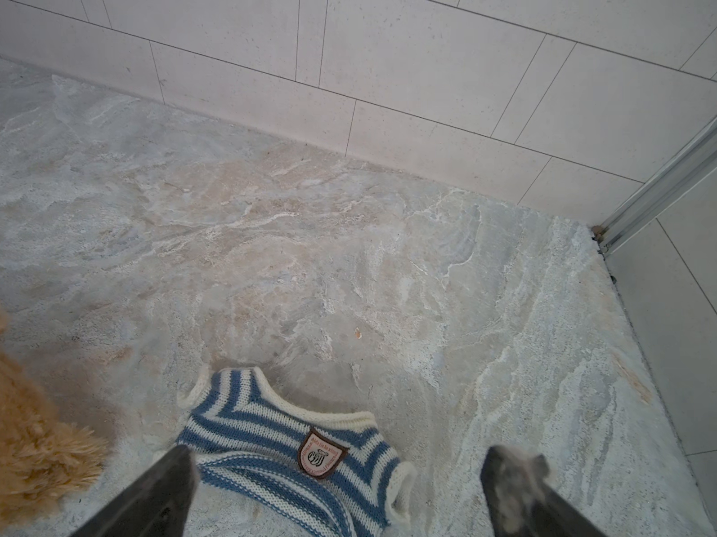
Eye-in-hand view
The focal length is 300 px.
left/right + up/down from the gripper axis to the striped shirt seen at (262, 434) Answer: The alignment correction needed for the striped shirt seen at (262, 434) in gripper coordinates is 5.4 centimetres left and 11.9 centimetres down.
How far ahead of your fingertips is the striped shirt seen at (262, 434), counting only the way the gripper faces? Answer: About 10.8 centimetres.
